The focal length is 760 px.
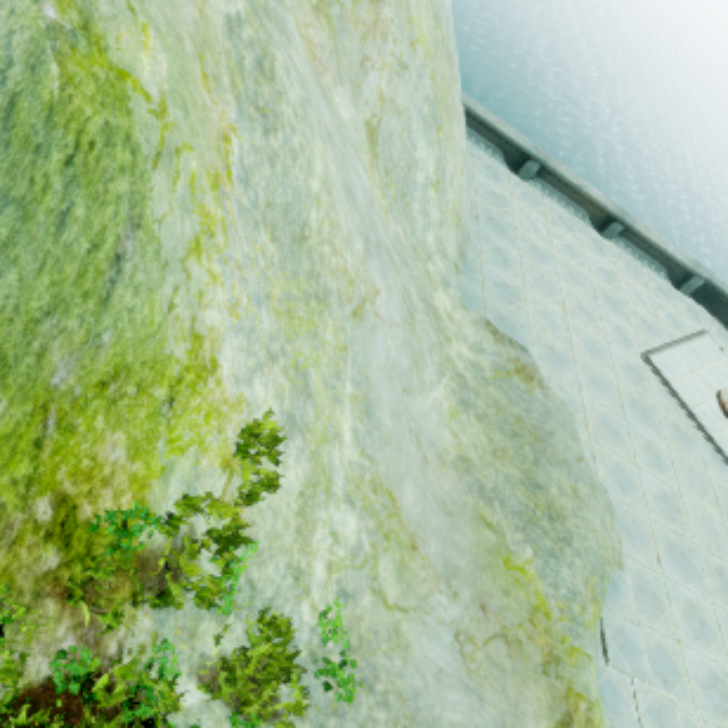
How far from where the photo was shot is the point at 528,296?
67.2 ft

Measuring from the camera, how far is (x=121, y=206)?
578cm

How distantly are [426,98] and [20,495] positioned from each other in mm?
13692

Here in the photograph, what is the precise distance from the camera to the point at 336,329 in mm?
10773

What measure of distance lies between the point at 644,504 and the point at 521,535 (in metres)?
5.63

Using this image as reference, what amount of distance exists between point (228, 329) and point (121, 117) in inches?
97.8

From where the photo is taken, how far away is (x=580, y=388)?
19.1m

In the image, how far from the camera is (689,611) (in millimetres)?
15989

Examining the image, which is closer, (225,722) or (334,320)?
(225,722)

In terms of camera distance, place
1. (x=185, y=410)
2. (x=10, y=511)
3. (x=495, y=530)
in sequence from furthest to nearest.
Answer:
(x=495, y=530) > (x=185, y=410) > (x=10, y=511)

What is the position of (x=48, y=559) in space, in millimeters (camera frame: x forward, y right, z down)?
(6457, -2877, 1778)

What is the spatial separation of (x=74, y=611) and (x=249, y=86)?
5.86 metres

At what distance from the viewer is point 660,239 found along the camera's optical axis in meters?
27.2

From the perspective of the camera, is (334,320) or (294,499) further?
(334,320)

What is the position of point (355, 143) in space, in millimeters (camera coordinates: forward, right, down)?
(14072, -233, -3921)

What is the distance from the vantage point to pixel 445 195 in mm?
18294

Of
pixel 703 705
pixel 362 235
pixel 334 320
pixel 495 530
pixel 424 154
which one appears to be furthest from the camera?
pixel 424 154

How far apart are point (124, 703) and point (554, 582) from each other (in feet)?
26.9

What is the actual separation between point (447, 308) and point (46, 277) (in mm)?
11991

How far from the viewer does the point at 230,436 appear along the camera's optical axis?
309 inches

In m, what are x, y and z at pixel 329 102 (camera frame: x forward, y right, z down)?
(12.65, -0.63, -4.17)

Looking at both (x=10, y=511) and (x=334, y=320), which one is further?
(x=334, y=320)

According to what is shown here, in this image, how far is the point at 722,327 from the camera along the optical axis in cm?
2844
